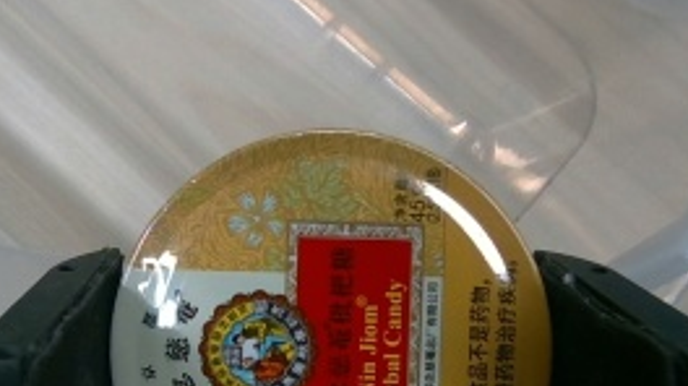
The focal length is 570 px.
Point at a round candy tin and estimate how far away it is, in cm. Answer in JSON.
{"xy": [332, 329], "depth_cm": 7.7}
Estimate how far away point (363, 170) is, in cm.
7.9
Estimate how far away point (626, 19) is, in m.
0.197
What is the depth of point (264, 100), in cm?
19.0
